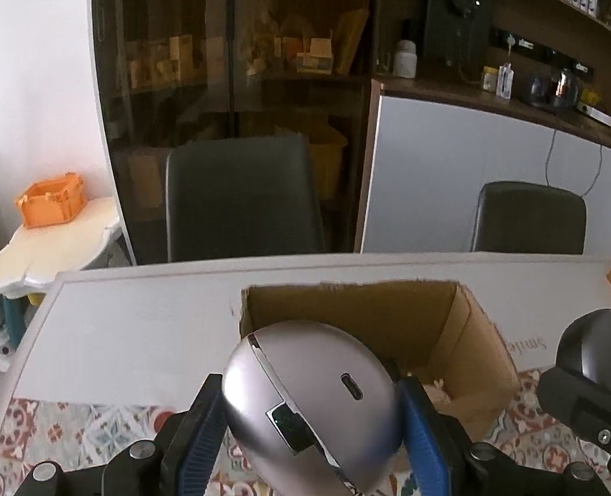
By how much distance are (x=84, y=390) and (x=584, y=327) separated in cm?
51.6

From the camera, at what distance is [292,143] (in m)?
0.874

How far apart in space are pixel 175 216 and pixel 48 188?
0.911 meters

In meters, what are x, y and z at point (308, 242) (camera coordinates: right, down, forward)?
(0.009, -0.015, 0.930)

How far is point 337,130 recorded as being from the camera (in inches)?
46.09

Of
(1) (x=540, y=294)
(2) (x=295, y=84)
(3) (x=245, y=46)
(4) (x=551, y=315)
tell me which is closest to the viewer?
(4) (x=551, y=315)

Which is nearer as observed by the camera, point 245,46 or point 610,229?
point 245,46

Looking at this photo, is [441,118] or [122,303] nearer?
[122,303]

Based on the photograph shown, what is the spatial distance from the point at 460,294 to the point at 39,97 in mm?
1697

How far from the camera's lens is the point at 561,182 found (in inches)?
41.33

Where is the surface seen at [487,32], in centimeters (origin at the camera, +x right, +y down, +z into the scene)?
(69.6, -87.4, 107.7)

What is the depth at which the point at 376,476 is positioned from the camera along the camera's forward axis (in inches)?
3.31

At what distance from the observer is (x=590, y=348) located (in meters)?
0.098

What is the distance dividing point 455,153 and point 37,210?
5.166 ft

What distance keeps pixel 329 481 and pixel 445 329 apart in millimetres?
342

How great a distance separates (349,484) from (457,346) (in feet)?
1.051

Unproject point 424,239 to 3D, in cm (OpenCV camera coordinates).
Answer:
(40.5, -3.6, 117.4)

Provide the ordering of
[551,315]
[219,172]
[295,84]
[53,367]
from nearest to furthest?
[53,367] < [551,315] < [219,172] < [295,84]

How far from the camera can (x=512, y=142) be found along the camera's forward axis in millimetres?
983

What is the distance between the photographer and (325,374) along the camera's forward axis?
9.2 centimetres

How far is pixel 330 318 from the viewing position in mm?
357

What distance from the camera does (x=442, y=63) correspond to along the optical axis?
1155mm

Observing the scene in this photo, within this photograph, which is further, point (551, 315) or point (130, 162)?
point (130, 162)
